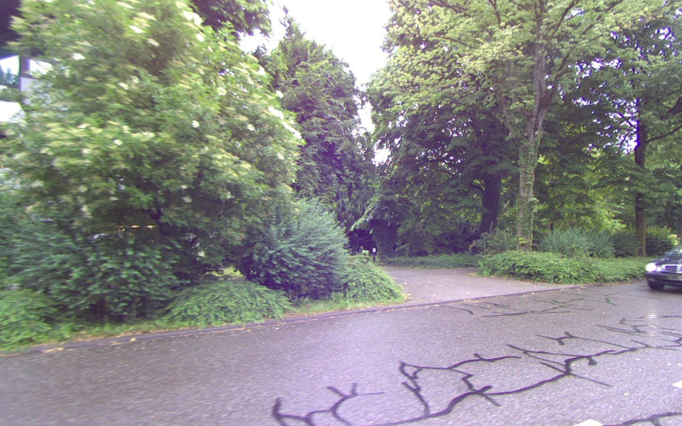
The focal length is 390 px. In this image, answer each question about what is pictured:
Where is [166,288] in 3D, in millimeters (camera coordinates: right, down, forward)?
(-3240, 1342, 7167)

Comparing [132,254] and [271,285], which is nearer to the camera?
[132,254]

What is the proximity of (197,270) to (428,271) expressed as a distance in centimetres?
862

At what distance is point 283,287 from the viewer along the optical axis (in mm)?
7851

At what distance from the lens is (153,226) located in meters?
6.61

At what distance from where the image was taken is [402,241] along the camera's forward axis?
25451mm

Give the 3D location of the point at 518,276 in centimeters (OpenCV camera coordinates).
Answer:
(585, 201, 1285)

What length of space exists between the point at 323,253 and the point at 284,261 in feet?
3.06

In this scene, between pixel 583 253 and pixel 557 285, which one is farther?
pixel 583 253

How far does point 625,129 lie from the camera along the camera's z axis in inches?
756

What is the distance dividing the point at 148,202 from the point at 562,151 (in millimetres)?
15920

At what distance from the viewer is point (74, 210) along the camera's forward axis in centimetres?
602

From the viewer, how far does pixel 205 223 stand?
6753mm

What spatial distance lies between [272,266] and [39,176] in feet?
12.8

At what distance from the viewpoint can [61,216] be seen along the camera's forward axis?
218 inches

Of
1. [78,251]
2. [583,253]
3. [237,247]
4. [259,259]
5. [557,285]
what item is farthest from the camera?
[583,253]

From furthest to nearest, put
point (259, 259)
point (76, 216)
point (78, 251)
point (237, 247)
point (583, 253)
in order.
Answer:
point (583, 253) > point (237, 247) > point (259, 259) > point (78, 251) > point (76, 216)

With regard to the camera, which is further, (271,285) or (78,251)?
(271,285)

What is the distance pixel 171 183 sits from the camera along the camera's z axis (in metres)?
5.68

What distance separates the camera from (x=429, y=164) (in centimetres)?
2188

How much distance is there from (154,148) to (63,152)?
110cm

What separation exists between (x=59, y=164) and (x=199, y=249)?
8.07 feet

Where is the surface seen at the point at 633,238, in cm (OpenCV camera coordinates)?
(1341, 115, 1788)
